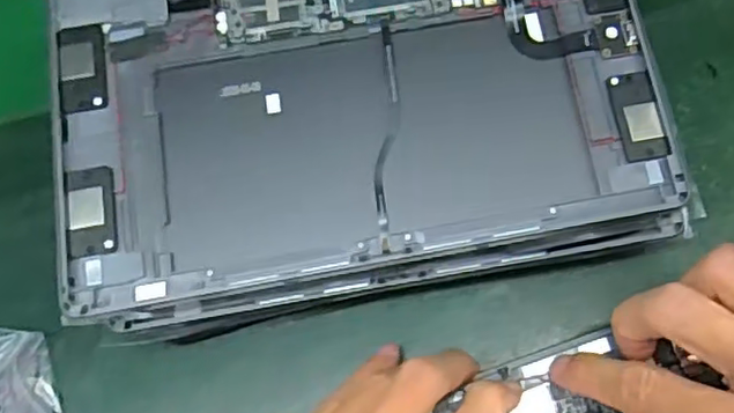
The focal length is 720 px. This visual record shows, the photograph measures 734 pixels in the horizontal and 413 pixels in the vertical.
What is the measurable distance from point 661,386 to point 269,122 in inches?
7.59

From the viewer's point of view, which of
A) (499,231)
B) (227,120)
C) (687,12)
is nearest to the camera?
(499,231)

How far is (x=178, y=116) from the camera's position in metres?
0.32

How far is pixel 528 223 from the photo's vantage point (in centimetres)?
28.7

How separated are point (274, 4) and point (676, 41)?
0.663 ft

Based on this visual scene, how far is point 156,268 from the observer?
0.993 feet

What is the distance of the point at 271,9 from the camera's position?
12.96 inches

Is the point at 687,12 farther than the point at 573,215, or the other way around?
the point at 687,12

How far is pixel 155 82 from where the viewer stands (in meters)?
0.33

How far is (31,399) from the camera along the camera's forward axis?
1.128 feet

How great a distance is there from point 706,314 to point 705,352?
1.3cm

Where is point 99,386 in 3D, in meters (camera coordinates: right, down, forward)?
(-0.122, 0.084, 0.349)

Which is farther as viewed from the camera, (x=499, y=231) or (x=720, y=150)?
(x=720, y=150)

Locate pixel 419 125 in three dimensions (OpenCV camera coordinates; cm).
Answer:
(2.3, -3.5, 31.0)

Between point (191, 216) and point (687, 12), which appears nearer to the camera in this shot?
point (191, 216)

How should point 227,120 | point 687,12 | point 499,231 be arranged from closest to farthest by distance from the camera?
point 499,231, point 227,120, point 687,12

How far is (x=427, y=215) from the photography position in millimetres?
296

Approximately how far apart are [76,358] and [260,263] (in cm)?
11.6

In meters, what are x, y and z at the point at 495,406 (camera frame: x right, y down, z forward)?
(0.049, 0.077, 0.269)

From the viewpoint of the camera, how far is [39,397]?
34.5 cm

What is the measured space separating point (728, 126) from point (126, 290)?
28.9 cm

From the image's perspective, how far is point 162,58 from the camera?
0.33 metres

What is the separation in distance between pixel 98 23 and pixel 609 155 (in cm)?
23.2
